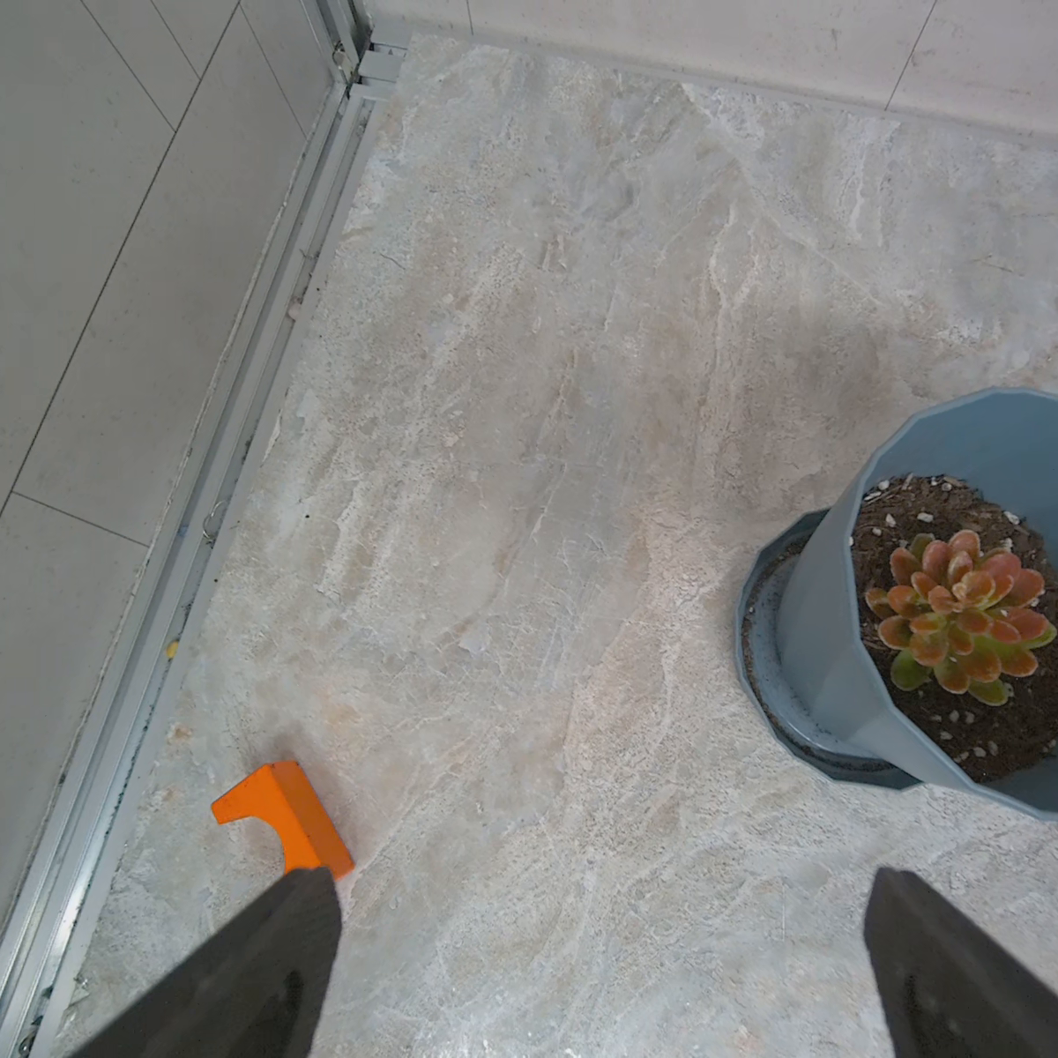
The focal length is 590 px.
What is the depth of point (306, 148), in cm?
42.9
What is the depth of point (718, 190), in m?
0.39
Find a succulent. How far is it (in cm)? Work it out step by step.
Position in the image: (964, 626)
Edge pixels: (920, 685), (997, 547)
Apparent size = √((997 − 920)² + (685 − 547)²) = 158 px
Real size ≈ 6.0 cm
Depth = focal length × real size ÷ apparent size = 590 × 6.0 ÷ 158 = 22.4 cm
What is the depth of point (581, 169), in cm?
38.9
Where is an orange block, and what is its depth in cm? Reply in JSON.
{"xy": [276, 799], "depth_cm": 26.4}
